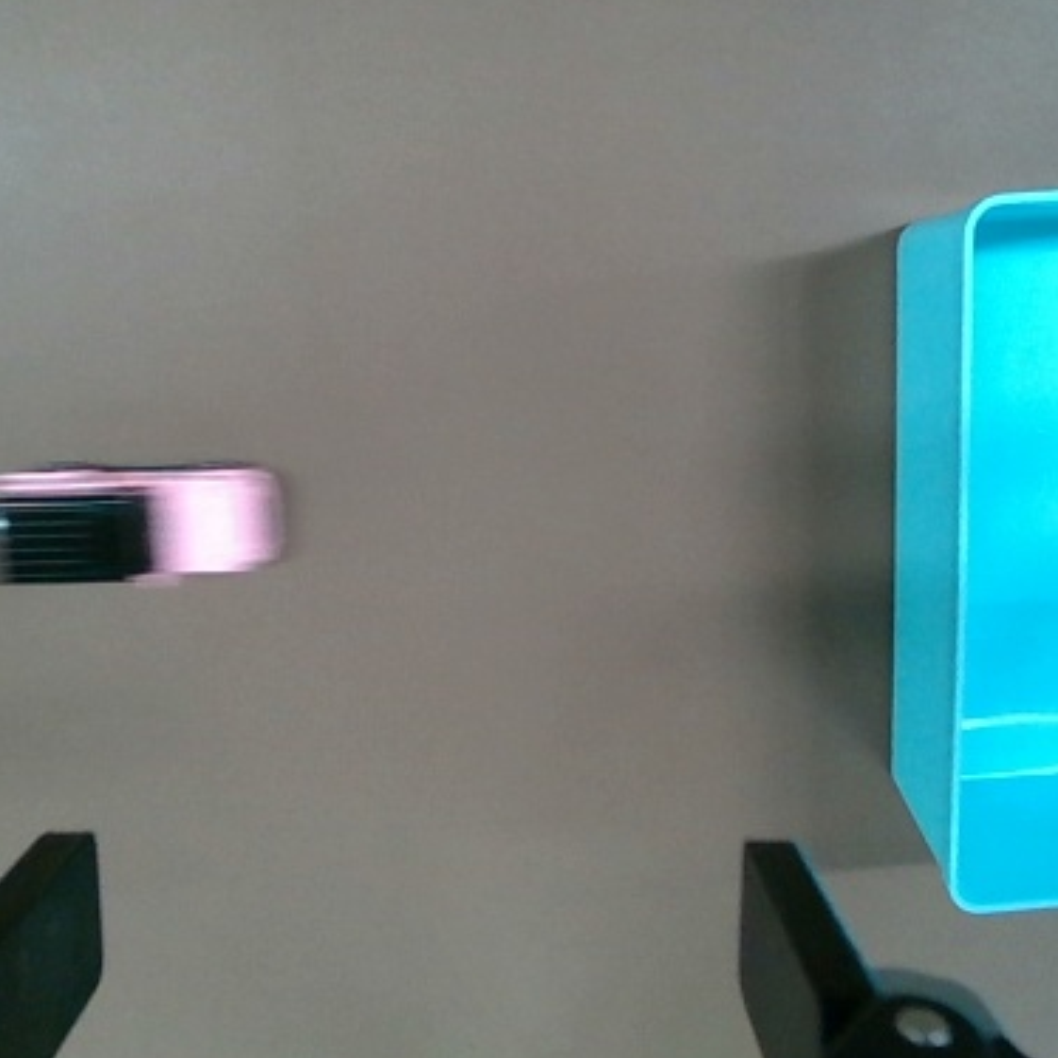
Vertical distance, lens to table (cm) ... 54.2
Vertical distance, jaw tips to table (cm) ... 39.4
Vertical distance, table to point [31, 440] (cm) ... 0.0
